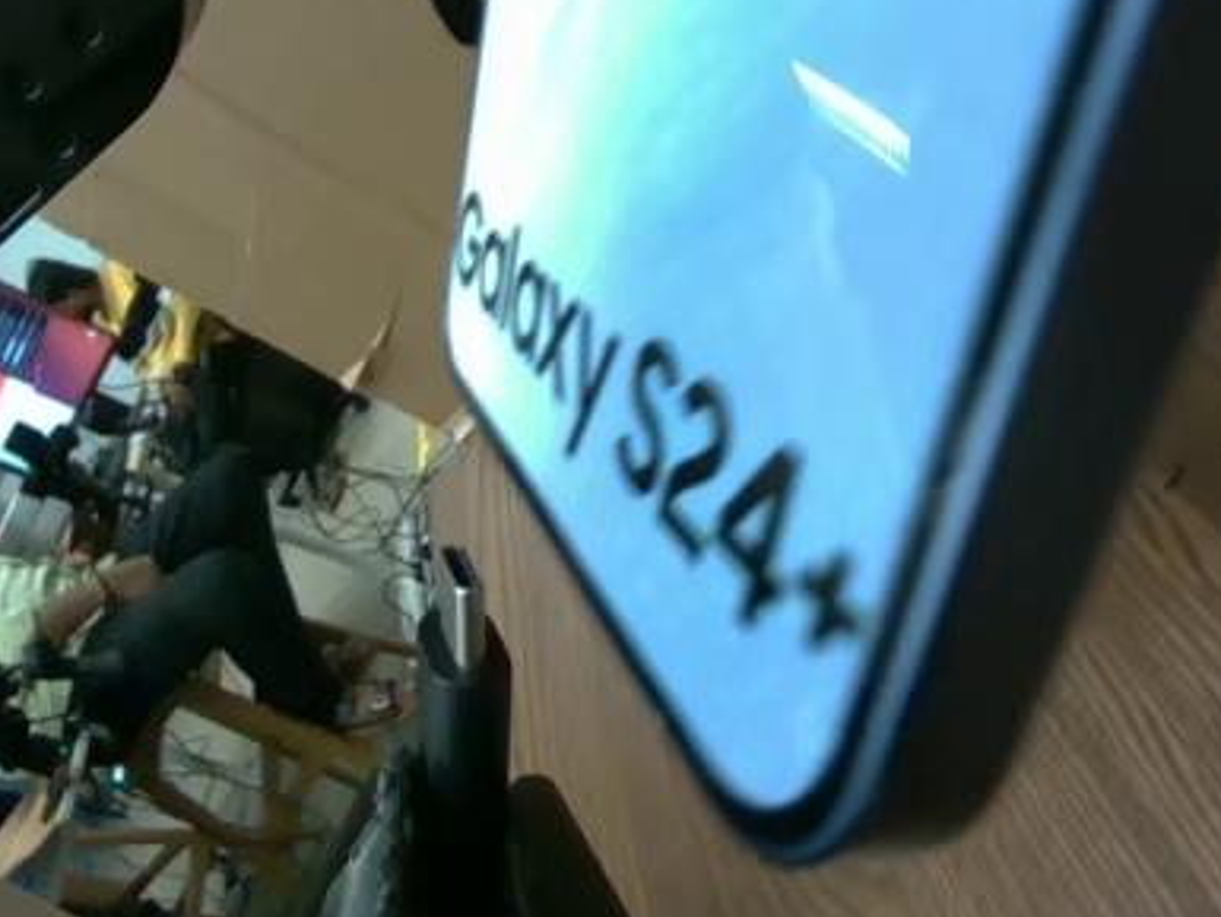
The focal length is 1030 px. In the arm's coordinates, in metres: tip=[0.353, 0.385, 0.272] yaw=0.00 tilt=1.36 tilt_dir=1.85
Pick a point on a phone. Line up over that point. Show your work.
Phone: pixel (873, 103)
Where the gripper would land: right of the image
Error right in the image ≈ 0.067 m (measured in the arm's xy plane; from this camera angle, the point appears left of the landing spot)
Error up in the image ≈ -0.007 m
Image right, in the arm's axes = (cos(yaw), sin(yaw)) = (cos(0.00), sin(0.00)) = (1.000, 0.000)
Image up, in the arm's axes = (-sin(yaw), cos(yaw)) = (0.000, 1.000)
Move = error right × image right + error up × image up = 0.067 × (1.000, 0.000) + (-0.007) × (0.000, 1.000) = (0.067, -0.007) m
Target = tip + move = (0.353, 0.385) + (0.067, -0.007) = (0.420, 0.378) m
Distance to move = √(0.067² + (-0.007)²) = 0.067 m
Lined up already (within 0.02 m)? 0.067 ≥ 0.02, so no
